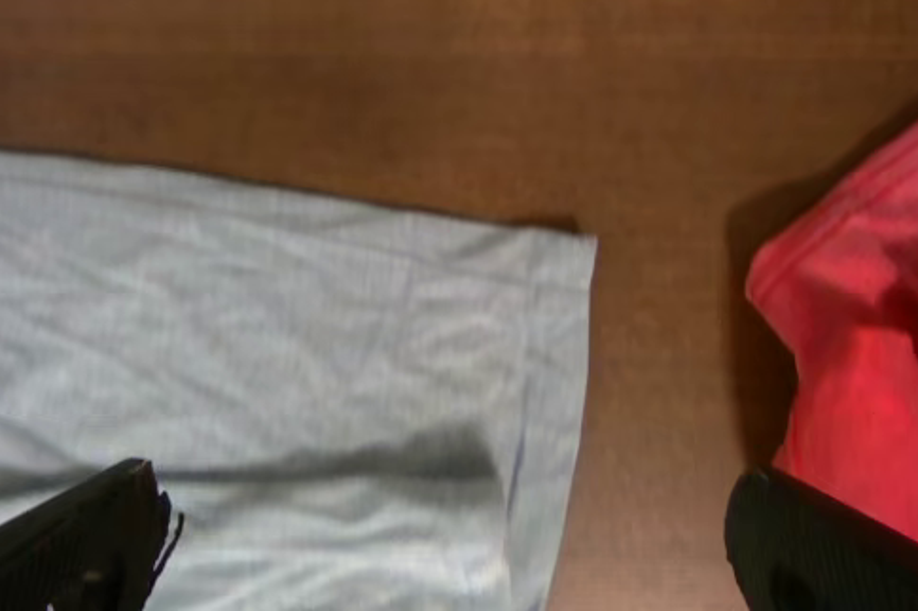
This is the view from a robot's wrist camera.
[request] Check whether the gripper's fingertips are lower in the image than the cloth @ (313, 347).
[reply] yes
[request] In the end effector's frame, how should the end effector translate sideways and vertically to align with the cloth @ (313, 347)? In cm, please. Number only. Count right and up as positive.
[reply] [-4.9, -4.9]
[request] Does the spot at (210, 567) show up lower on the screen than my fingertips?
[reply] yes
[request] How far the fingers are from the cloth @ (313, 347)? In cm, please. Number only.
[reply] 13.9
